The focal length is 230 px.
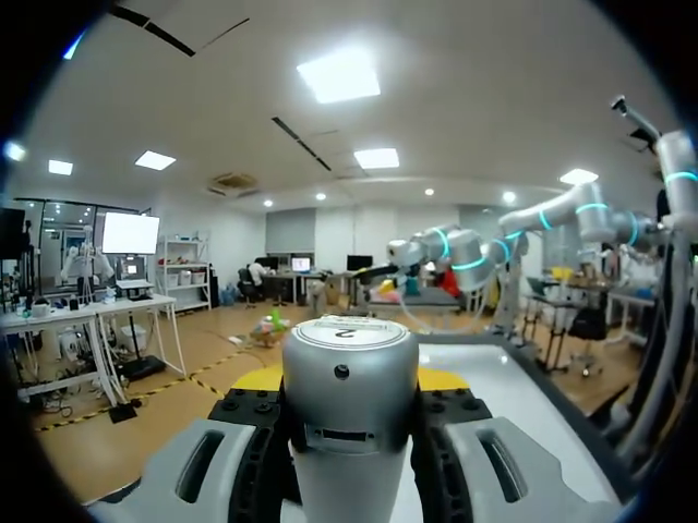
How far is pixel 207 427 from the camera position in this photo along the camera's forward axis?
1.92 inches

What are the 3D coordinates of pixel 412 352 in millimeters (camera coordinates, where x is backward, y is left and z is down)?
(-77, -21, 30)

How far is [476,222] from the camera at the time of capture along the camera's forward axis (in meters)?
4.594

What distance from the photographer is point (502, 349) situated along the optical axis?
63.2 cm

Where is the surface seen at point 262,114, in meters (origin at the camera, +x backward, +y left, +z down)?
(-1.966, 1.005, -1.689)

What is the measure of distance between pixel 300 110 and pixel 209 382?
280.2 centimetres

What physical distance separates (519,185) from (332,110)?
3.718m

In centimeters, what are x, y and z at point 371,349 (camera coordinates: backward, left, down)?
(-6.9, -0.5, 2.5)

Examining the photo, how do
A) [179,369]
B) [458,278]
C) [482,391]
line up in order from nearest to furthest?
[482,391] < [458,278] < [179,369]

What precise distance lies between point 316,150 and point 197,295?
378.4 centimetres

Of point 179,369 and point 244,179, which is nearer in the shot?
point 179,369

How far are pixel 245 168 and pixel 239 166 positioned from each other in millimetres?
146

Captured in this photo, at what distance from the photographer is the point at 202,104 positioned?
150.3cm

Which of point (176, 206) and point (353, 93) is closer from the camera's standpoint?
point (353, 93)

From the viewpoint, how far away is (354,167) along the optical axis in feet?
11.714

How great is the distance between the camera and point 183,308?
3.476 metres

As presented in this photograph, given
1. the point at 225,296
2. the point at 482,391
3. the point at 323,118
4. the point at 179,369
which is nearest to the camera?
the point at 482,391

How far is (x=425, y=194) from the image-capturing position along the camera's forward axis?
4.503 metres

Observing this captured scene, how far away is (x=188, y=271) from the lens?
378.1cm

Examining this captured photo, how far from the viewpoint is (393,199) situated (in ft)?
16.332

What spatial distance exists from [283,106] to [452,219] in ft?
13.773

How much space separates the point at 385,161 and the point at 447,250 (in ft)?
10.113

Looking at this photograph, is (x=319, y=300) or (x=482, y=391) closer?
(x=482, y=391)
